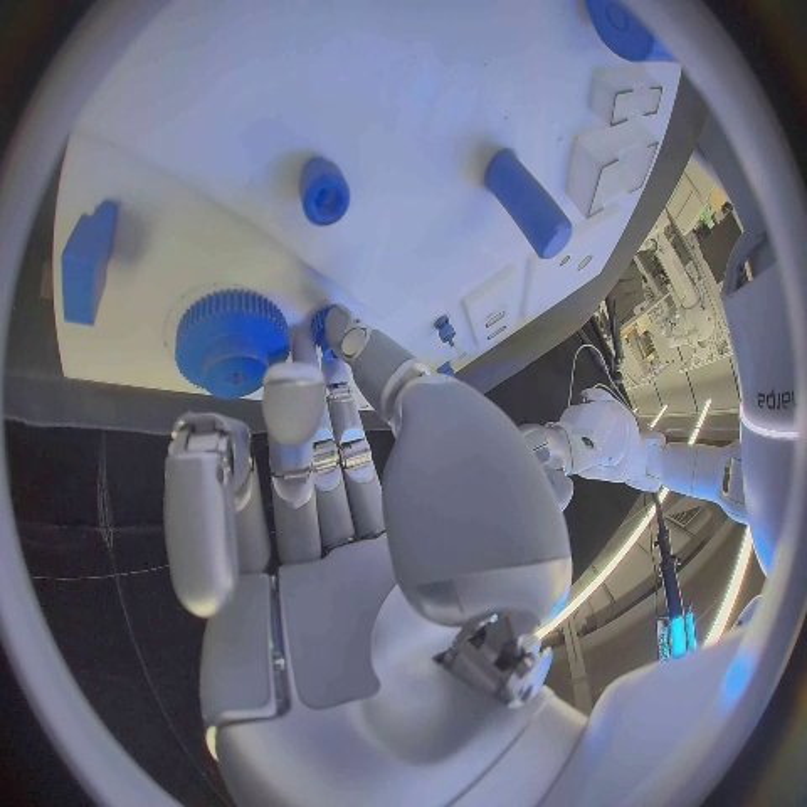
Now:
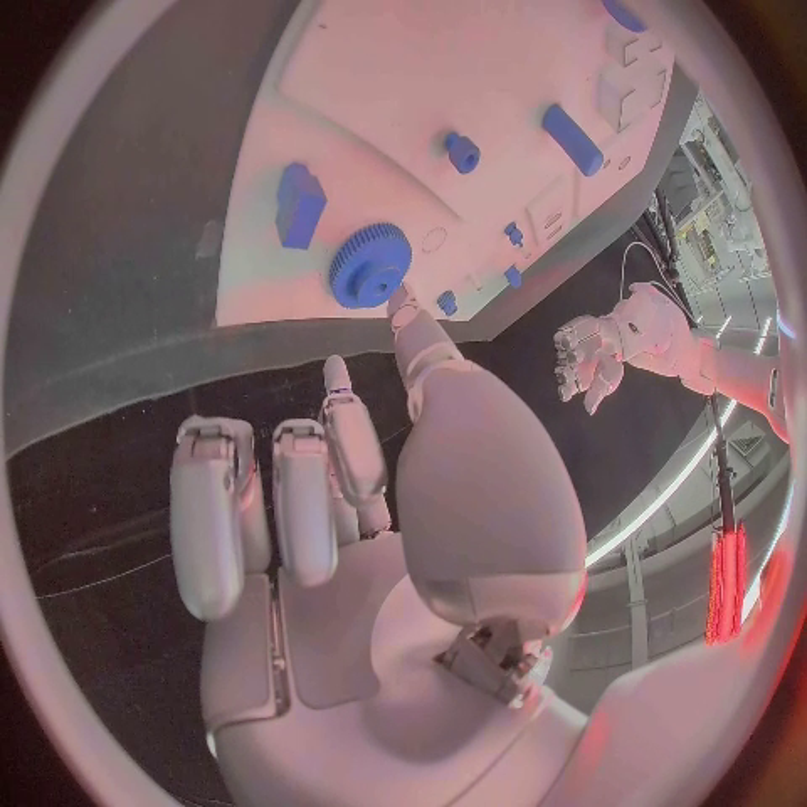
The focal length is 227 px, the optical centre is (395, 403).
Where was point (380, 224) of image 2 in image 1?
[239, 292]
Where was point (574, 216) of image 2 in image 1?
[520, 316]
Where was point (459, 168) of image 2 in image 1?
[310, 215]
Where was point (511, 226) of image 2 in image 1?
[443, 319]
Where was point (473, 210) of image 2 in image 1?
[374, 292]
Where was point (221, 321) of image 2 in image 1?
[66, 371]
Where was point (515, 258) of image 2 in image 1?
[447, 356]
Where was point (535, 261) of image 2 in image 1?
[471, 361]
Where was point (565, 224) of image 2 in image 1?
[509, 325]
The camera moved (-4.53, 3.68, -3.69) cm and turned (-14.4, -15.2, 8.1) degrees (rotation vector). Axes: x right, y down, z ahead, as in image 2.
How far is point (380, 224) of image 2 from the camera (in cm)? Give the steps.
Same point in image 1: (239, 292)
Lens distortion: too large to triangulate
Depth ≈ 12.2 cm
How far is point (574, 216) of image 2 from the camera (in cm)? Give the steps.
Same point in image 1: (520, 316)
Lens distortion: too large to triangulate
Depth ≈ 20.6 cm
